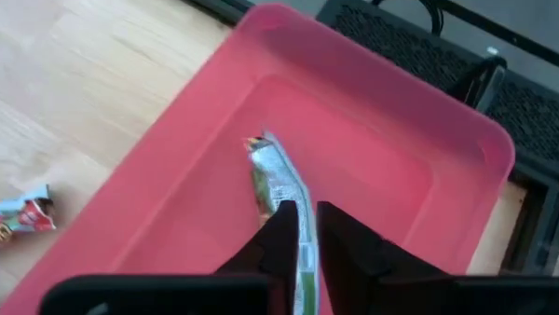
[INFO] further back: the spot at (487,176) or the spot at (55,18): the spot at (55,18)
[INFO] lens-to-spot at (93,165) distance: 227 mm
[INFO] range to the spot at (324,190): 229 mm
[INFO] the silvery-green granola bar at (277,178) z distance from camera: 207 mm
[INFO] the spot at (521,53) distance from lens: 268 mm
[INFO] the spot at (521,53) to the silvery-green granola bar at (277,178) straight line: 249 mm
[INFO] the spot at (505,90) range from camera: 238 mm
